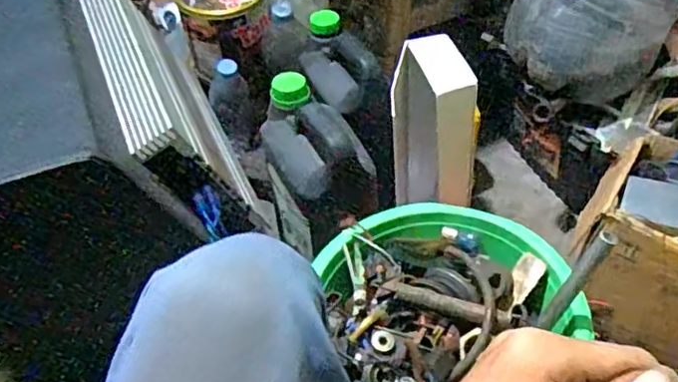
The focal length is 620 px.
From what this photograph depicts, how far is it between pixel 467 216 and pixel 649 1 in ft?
1.553

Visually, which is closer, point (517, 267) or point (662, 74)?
point (517, 267)

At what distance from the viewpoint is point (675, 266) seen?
27.15 inches

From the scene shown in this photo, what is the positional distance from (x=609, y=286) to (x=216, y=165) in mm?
515

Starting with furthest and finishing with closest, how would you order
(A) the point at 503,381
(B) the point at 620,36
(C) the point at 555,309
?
(B) the point at 620,36
(C) the point at 555,309
(A) the point at 503,381

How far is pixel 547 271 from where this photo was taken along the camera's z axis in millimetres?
606

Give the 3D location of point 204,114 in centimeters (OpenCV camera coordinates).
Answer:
(-20.6, -11.9, 98.0)

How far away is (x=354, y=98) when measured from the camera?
855 millimetres

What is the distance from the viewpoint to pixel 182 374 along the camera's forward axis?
0.347m

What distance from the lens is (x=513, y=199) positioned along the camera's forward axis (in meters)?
1.100

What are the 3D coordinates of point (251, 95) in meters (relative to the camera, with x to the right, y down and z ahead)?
(-0.147, -0.163, 1.071)

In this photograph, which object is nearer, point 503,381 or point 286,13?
point 503,381

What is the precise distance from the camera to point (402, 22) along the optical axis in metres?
0.938

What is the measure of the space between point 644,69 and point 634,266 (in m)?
0.364

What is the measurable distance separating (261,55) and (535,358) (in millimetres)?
889

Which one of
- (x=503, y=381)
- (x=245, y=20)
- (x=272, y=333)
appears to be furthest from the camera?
(x=245, y=20)

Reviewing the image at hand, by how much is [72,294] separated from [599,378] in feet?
2.822

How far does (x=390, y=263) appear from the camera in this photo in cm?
64.1

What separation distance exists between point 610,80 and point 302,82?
0.473 meters

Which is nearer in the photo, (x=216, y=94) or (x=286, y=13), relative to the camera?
(x=286, y=13)

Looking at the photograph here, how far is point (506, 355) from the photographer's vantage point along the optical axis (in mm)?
238

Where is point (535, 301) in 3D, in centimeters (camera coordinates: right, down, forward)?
(19.7, 11.1, 60.9)

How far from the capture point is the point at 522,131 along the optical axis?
3.439 ft
